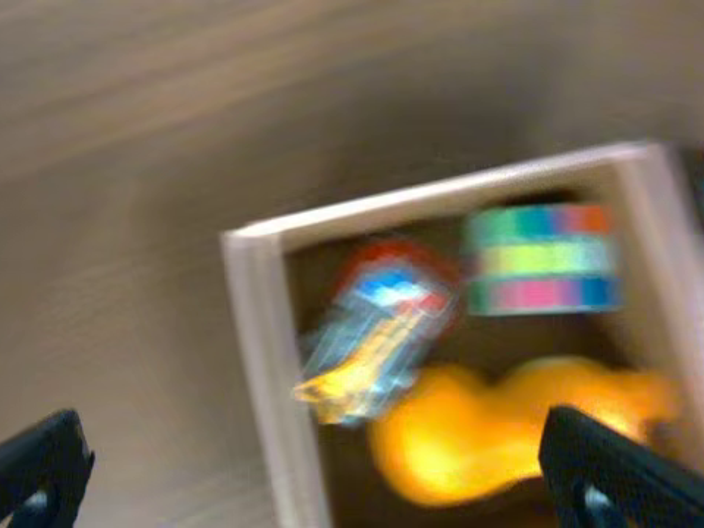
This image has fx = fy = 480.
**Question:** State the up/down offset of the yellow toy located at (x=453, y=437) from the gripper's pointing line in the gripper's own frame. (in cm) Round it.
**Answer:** 11 centimeters down

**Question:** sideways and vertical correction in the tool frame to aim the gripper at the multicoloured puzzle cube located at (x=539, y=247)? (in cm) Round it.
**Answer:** 12 centimeters right, 3 centimeters down

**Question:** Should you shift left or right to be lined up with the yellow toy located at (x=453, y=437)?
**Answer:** Right

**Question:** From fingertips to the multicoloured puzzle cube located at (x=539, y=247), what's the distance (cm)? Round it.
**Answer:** 20 centimeters

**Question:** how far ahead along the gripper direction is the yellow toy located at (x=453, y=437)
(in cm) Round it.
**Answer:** 10 centimeters

